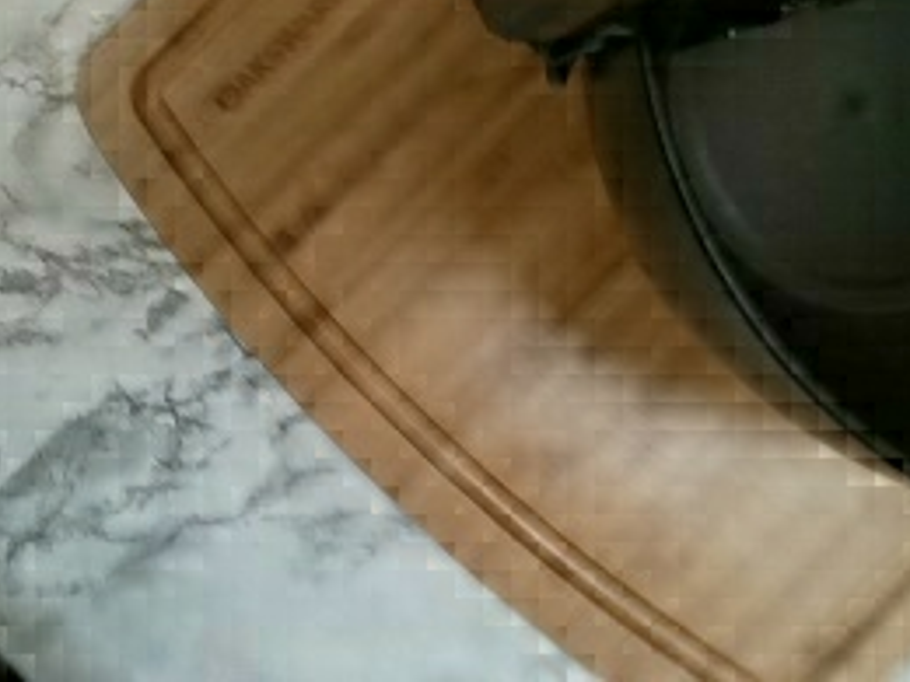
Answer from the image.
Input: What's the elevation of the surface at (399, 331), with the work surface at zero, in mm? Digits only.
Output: 17
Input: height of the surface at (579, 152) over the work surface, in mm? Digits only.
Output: 16
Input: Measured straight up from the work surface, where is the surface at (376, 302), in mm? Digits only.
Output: 18
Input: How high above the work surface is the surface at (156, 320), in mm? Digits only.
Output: 0
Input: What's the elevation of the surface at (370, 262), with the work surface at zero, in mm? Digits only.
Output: 18
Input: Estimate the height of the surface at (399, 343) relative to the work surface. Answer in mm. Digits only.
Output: 17
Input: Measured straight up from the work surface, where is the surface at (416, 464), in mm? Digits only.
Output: 16
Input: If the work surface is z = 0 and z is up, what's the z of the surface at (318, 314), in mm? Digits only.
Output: 17
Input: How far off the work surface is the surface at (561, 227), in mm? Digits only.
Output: 17
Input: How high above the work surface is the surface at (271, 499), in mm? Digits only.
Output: 0
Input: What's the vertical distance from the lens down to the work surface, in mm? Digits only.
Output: 330
